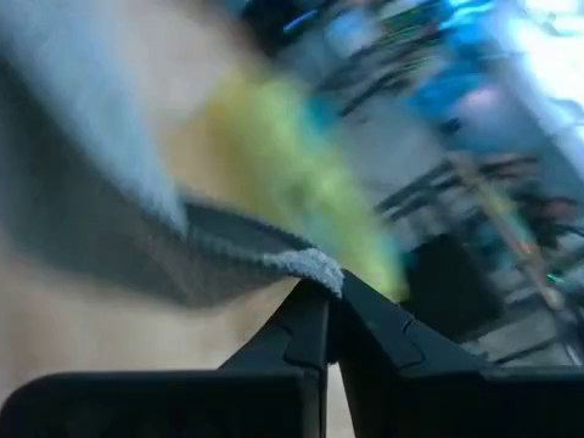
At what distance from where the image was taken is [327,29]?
11.608ft

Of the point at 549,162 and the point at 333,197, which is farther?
the point at 549,162

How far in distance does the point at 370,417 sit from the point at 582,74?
160.11 inches

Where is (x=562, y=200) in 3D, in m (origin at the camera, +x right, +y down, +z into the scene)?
(2.151, -0.149, 3.068)

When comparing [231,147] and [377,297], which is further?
[231,147]

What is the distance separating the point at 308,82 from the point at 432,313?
7.634 ft

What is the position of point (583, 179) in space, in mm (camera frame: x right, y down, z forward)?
(2279, -308, 3011)

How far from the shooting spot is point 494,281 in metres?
2.502

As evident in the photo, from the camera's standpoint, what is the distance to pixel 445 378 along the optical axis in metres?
0.044

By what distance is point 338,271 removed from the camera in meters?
0.102

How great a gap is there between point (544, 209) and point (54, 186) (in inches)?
143.22

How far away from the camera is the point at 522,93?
3.249 metres

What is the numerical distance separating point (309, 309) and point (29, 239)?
11.3cm

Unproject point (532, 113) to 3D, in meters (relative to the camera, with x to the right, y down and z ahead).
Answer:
(1.991, -0.871, 3.203)

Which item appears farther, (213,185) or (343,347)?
(213,185)

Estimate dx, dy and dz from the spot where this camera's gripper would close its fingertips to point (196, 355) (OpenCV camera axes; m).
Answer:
(-0.081, 0.080, 0.177)

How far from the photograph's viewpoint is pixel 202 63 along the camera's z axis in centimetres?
55.7

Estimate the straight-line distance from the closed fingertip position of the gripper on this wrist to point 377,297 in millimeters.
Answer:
24

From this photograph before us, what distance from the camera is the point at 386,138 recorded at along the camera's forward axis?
3.645 m

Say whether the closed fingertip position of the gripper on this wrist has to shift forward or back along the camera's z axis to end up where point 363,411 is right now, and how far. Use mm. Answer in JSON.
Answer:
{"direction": "back", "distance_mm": 33}

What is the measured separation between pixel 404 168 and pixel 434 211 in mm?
661

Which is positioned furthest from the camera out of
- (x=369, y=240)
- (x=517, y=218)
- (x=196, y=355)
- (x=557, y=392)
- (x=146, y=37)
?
(x=517, y=218)

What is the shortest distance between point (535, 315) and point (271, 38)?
10.031 ft

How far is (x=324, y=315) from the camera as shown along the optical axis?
0.077 m

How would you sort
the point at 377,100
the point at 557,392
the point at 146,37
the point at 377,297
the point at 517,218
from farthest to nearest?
the point at 377,100
the point at 517,218
the point at 146,37
the point at 377,297
the point at 557,392

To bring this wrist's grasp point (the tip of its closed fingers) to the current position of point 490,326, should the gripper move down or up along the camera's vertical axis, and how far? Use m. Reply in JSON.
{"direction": "down", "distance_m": 0.629}

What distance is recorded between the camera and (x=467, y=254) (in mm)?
2369
